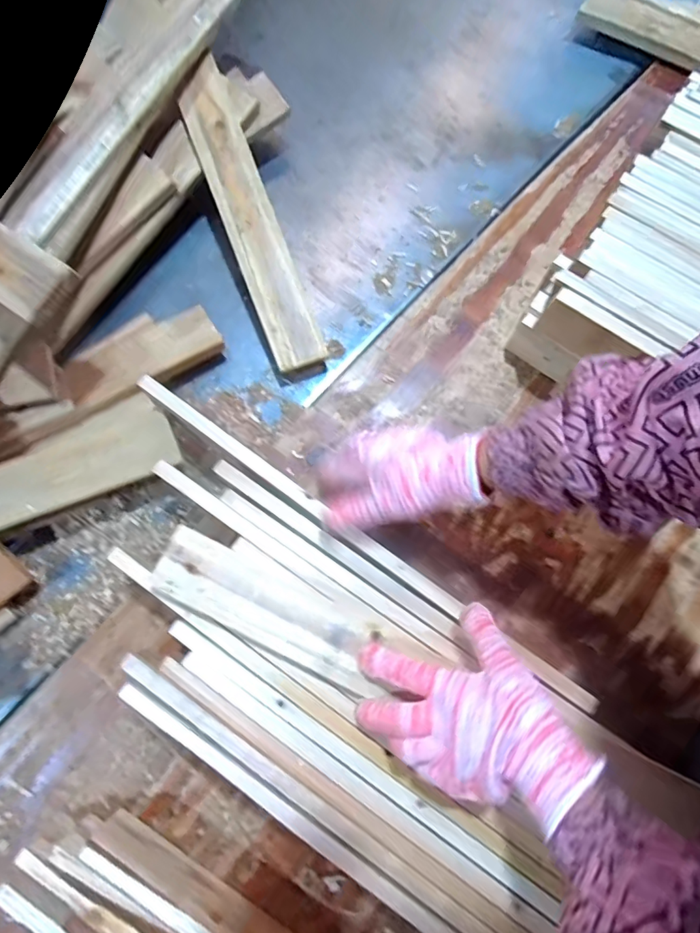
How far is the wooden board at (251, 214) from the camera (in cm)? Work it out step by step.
Endpoints: (193, 72), (305, 371)
Real span ≈ 37.9 cm
Span in the image = sqrt((305 - 193)^2 + (371 - 72)^2) = 319 px
Focal length ≈ 500 px
Depth = focal length * real span / span in the image = 500 * 37.9 / 319 = 59.4 cm
